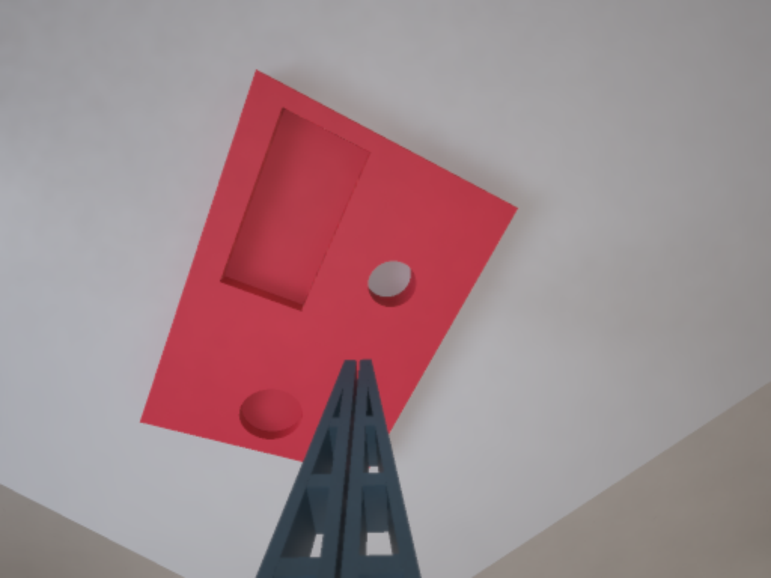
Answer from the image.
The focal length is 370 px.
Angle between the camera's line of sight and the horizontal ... 68 deg
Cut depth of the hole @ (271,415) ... 0.5cm
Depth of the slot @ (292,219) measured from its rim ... 0.7cm
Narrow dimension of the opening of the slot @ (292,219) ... 3.4cm
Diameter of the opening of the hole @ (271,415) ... 2.9cm
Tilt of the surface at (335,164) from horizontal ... 0 deg
